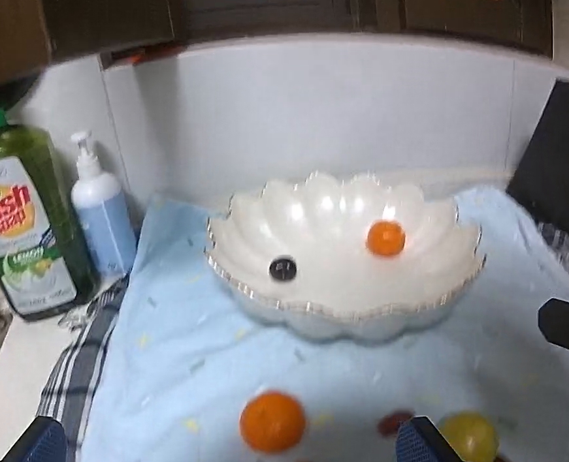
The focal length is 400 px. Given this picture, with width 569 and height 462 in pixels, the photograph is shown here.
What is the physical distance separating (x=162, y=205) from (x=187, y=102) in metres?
0.132

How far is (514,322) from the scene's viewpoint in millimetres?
353

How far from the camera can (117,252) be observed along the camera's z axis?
1.419 feet

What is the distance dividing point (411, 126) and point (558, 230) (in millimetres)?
261

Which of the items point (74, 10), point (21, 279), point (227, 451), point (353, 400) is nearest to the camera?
point (74, 10)

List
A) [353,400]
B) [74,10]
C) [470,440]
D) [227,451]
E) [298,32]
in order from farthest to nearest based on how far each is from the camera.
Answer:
1. [298,32]
2. [353,400]
3. [227,451]
4. [470,440]
5. [74,10]

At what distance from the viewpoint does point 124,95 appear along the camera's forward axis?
42.4 centimetres

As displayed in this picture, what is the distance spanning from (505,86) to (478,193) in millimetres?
186

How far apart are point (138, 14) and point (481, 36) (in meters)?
0.546

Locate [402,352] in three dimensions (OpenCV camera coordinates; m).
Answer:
(0.105, 0.102, 0.331)

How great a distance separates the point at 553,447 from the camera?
22.6 centimetres

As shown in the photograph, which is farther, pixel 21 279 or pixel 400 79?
pixel 400 79

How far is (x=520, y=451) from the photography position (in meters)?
0.230

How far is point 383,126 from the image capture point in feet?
1.735

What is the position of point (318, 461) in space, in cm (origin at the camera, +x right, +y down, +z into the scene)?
(2.8, 15.6, 24.3)

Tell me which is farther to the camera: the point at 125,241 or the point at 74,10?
the point at 125,241

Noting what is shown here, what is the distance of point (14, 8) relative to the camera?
0.140 meters

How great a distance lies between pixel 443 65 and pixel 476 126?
0.115 meters

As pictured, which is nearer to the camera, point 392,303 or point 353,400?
point 353,400

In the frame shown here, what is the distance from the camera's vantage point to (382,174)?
561 millimetres

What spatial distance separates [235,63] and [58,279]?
318 mm

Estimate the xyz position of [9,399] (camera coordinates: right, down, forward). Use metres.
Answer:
(-0.262, 0.152, 0.292)

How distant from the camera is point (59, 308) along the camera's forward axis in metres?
0.399
